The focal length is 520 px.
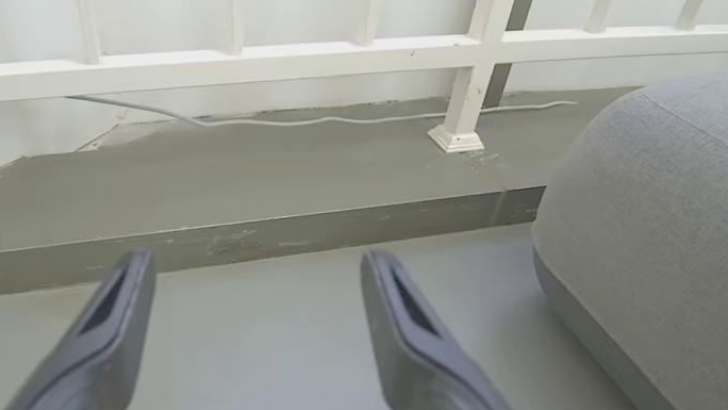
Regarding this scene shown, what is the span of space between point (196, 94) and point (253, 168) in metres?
0.219

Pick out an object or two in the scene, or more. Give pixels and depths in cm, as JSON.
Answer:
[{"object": "white railing", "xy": [241, 63], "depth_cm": 70.1}]

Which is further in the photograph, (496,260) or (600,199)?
(496,260)

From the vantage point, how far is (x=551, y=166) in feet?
3.060

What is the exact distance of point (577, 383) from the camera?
66.1 centimetres

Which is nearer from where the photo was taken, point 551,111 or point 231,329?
point 231,329

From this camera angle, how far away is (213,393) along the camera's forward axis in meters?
0.557

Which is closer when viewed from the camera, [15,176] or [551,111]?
[15,176]

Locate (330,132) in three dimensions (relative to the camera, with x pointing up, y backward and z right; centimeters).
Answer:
(12.8, -94.1, -6.1)

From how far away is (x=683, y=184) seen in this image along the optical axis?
1.703 ft

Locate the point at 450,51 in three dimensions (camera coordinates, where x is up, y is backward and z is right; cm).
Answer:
(22.5, -82.8, 12.2)

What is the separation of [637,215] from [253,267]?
1.468 feet

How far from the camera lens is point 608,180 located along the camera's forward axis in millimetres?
587

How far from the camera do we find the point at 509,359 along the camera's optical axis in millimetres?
674

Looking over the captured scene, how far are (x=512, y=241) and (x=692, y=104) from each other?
1.155 feet

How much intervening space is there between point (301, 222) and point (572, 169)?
330 mm

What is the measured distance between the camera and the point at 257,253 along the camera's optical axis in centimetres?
73.4

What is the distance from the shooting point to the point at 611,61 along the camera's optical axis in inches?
47.97
